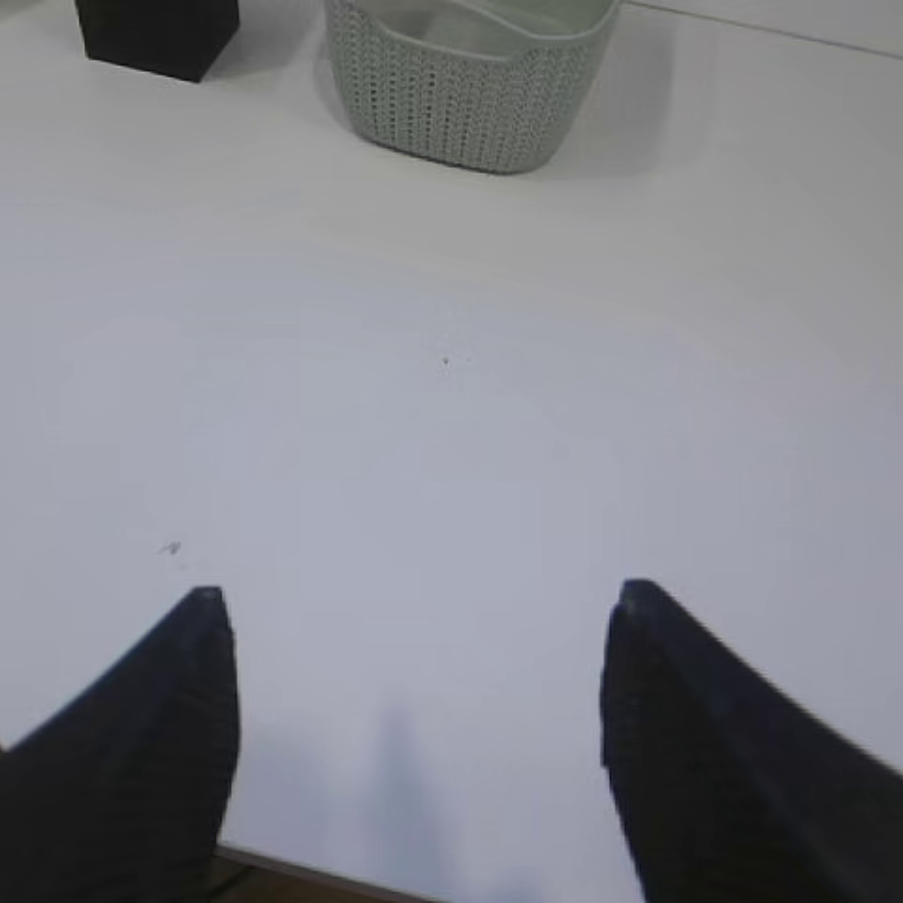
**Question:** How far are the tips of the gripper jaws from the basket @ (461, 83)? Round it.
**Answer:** 40 cm.

